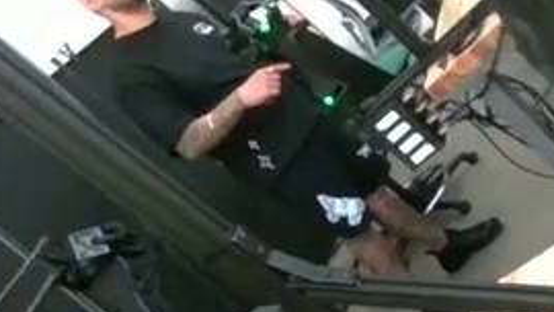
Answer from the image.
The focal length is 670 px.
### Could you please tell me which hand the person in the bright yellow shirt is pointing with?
The person's shirt is actually black, not bright yellow.

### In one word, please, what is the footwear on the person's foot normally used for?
Walking

### Based on this photo, what's the distance between the point at (468, 21) and the point at (243, 144)?
0.90 m

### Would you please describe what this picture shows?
A tilted, blurry view shows a person in dark clothes with a tattooed forearm, surrounded by dark bars, cables and equipment with green lights.

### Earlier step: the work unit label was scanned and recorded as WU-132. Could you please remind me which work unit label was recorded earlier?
The recorded work unit label was WU-132.

### Next, the distance between the point at (421, 286) and the person at (218, 99).
1.71 m

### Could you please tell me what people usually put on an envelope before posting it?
A postage stamp

### distance camera the point at (468, 21)
1.51 m

### The person at (218, 99) vs the point at (343, 292): how much deeper into the scene is the first?
1.65 m

